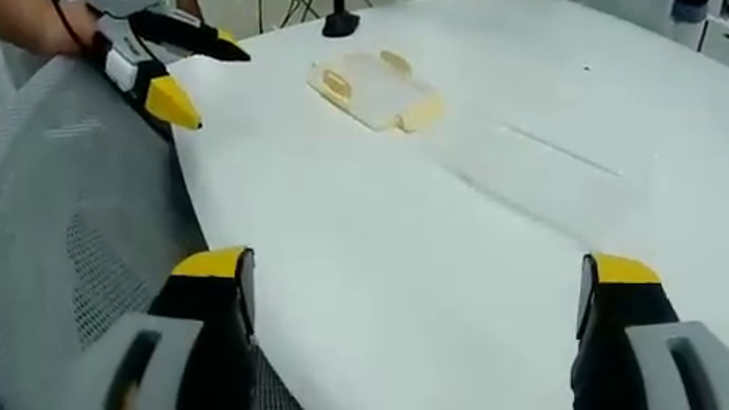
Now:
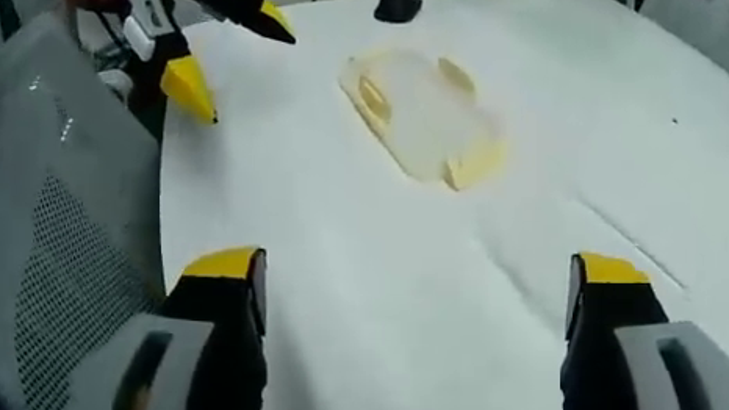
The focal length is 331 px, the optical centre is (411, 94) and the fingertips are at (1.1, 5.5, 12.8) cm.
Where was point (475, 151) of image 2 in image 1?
[420, 107]
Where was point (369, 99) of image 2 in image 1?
[334, 85]
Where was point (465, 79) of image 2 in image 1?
[403, 62]
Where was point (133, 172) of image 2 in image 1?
[154, 168]
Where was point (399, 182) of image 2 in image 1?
[365, 133]
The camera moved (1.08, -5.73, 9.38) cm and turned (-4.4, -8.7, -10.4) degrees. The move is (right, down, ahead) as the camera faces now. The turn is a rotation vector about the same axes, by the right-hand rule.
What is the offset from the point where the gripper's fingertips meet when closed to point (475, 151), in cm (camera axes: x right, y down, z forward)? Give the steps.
In image 1: (420, 107)
Lens distortion: small
Without the rotation = (420, 107) rotated by (4.4, 8.7, 10.4) degrees = (470, 88)
Shift in y = 88 - 151 = -63 px
Pixels from centre = 88 - 94 = -6 px
Depth = (focal length * move down - pixels from centre * move ahead) / shift = (331 * (-5.73) - (-6) * 9.38) / (-63) = (-1896.63 - (-56.28)) / (-63) = -1840.35 / (-63) = 29.2 cm
Right of the camera: about 5.8 cm
Down from the camera: about 5.1 cm
Offset = (right, down, depth) - fingertips = (5.8, 5.1, 29.2) - (1.1, 5.5, 12.8) = (4.7, -0.4, 16.4) cm
Between the fingers? no
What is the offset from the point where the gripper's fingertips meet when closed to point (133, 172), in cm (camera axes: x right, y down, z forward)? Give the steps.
In image 1: (154, 168)
Lens distortion: too large to triangulate
Depth by eye: about 19.7 cm
Right of the camera: about -23.2 cm
Down from the camera: about 6.5 cm
Offset = (right, down, depth) - fingertips = (-23.2, 6.5, 19.7) - (1.1, 5.5, 12.8) = (-24.3, 1.0, 6.9) cm
Between the fingers? no
